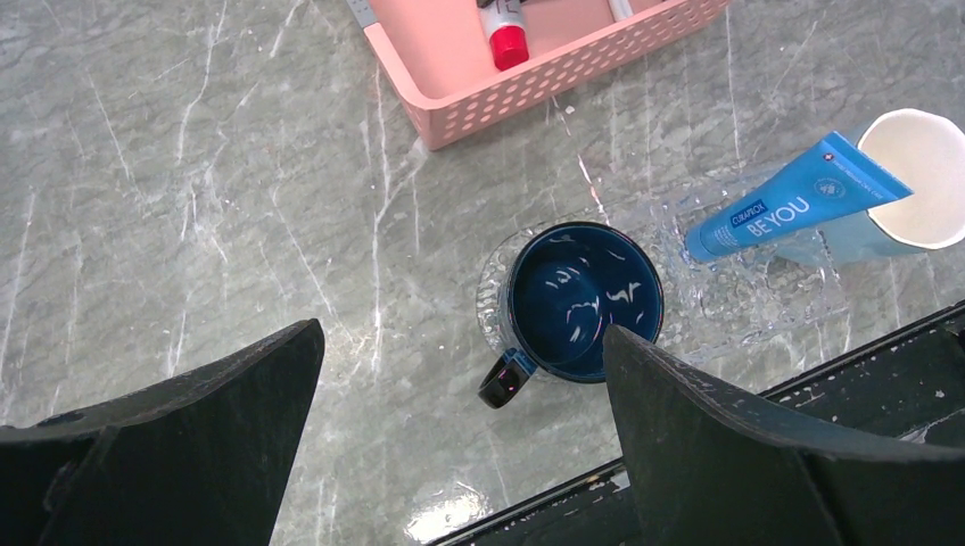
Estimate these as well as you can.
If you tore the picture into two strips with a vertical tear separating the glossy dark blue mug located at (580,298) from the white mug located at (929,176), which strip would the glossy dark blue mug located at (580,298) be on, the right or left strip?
left
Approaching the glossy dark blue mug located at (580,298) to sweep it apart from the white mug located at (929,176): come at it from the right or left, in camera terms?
right
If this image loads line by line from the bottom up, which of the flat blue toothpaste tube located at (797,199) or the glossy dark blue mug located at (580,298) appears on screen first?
the glossy dark blue mug
